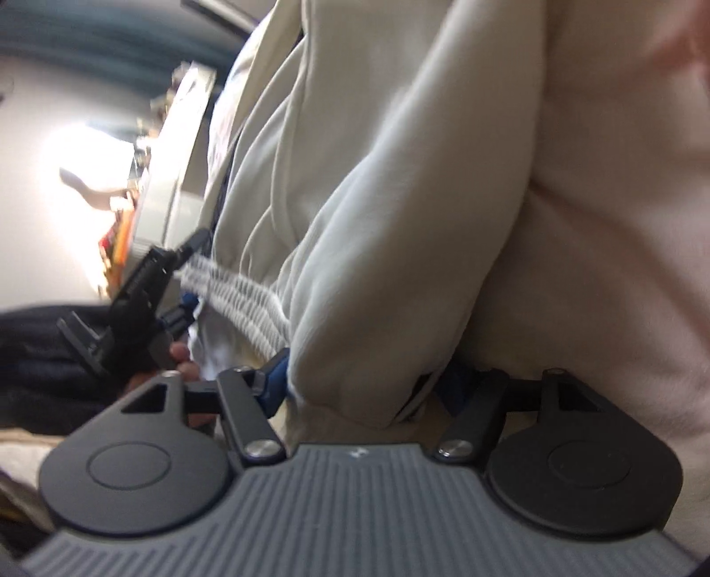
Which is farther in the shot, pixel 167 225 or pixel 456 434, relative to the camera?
pixel 167 225

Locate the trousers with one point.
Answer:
(399, 244)

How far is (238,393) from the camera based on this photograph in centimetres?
8.0

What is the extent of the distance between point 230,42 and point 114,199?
112.4 cm

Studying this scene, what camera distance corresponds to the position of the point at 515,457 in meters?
0.05

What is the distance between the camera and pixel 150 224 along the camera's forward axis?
1.09m

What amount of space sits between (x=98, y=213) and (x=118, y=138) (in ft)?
1.59

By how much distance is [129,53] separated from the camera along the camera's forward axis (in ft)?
4.15

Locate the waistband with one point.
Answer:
(239,302)

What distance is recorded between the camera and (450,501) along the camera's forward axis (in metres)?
0.04

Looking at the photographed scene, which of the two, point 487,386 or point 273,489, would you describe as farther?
point 487,386

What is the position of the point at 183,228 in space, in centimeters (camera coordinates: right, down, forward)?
(-71.7, -20.3, 118.8)

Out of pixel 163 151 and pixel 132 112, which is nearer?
pixel 163 151

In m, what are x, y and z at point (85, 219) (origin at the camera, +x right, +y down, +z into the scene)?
(-1.605, -0.345, 1.402)

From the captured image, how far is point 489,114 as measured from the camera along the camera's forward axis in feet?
0.28

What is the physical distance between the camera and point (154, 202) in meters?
1.13

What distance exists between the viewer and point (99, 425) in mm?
51

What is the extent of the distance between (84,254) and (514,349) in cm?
208.5

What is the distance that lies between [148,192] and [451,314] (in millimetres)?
1398
